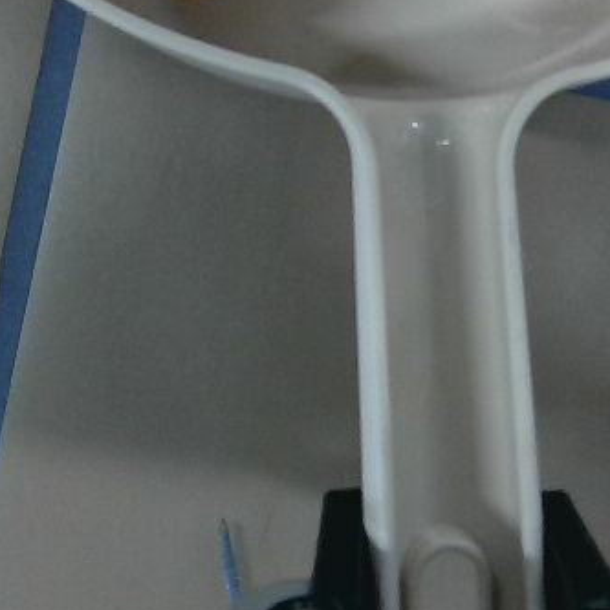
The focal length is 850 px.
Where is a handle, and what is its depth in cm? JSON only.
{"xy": [446, 405], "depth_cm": 15.6}
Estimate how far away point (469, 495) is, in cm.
15.1
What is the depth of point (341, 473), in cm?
23.9
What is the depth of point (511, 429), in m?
0.15
